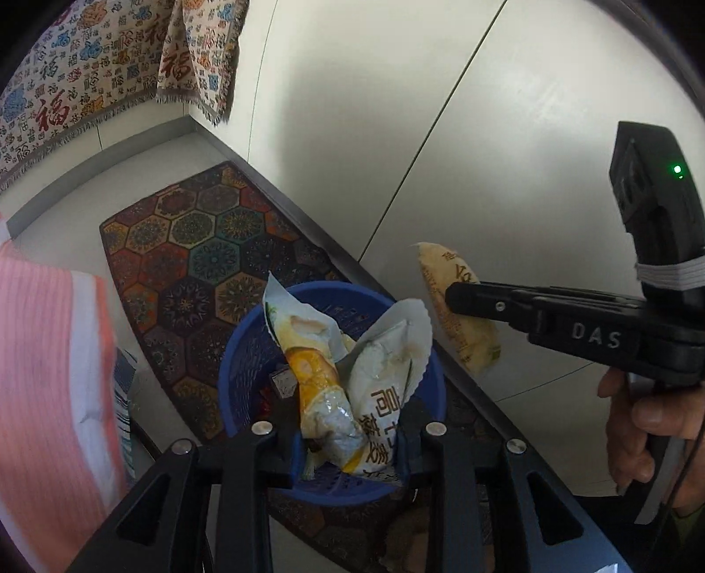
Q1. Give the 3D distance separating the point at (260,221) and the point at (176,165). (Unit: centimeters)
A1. My estimate is 41.2 cm.

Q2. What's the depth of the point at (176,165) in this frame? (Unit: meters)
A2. 0.671 m, roughly.

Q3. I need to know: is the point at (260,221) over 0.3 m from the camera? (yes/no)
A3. Yes.

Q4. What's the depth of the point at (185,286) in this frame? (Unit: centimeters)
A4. The camera is 51.4 cm from the point at (185,286).

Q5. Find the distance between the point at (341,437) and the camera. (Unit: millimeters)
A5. Its depth is about 78 mm.

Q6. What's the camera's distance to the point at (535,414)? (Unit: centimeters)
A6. 41.8 cm.

